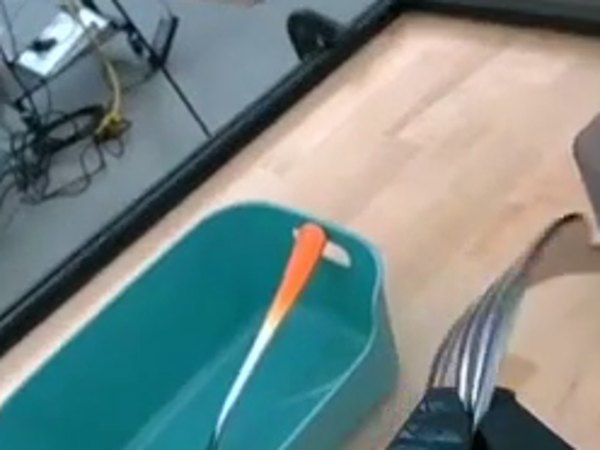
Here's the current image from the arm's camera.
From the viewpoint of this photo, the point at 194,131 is 9 feet away.
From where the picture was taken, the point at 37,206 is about 9 feet away.
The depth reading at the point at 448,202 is 2 feet.
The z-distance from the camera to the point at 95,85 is 10 feet.
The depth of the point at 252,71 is 9 feet.
